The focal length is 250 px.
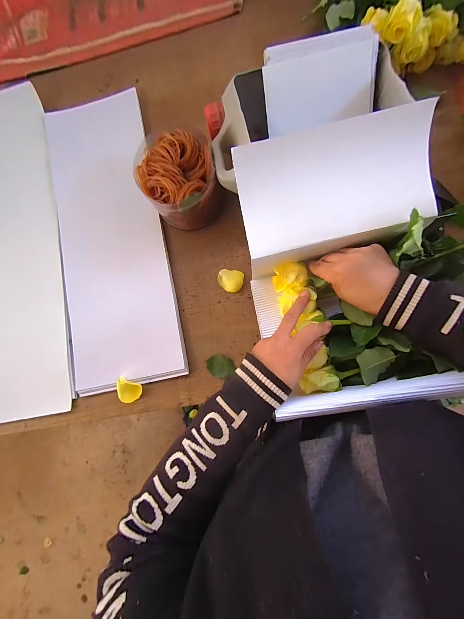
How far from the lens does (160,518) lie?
25.3cm

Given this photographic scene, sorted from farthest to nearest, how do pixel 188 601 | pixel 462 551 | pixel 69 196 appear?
1. pixel 69 196
2. pixel 188 601
3. pixel 462 551

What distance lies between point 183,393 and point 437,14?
2.469ft

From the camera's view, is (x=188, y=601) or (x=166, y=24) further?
(x=166, y=24)

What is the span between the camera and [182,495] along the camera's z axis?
0.256m

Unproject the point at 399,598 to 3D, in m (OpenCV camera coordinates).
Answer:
(0.094, 0.162, 0.143)

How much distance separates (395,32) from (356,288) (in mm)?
446

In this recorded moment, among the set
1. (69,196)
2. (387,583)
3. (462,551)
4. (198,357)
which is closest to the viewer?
(462,551)

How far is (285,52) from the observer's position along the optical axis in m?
0.377

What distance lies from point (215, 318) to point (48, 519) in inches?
67.99

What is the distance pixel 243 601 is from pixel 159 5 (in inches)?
37.66

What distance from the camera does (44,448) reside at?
1418mm

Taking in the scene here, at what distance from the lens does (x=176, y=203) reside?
417mm

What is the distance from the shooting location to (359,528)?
0.654 ft

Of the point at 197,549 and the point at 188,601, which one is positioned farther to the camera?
the point at 197,549

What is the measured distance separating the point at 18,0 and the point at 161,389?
941 mm

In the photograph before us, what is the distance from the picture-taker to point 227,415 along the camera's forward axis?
26.9 cm

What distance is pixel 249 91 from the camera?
1.420 ft

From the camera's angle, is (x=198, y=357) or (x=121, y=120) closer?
(x=198, y=357)

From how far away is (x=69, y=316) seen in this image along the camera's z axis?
493 millimetres

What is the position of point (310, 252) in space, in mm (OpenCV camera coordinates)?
(99, -72, 320)

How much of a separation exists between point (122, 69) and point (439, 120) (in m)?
0.649

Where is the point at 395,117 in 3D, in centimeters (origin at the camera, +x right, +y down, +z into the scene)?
(17.0, -20.0, 26.5)
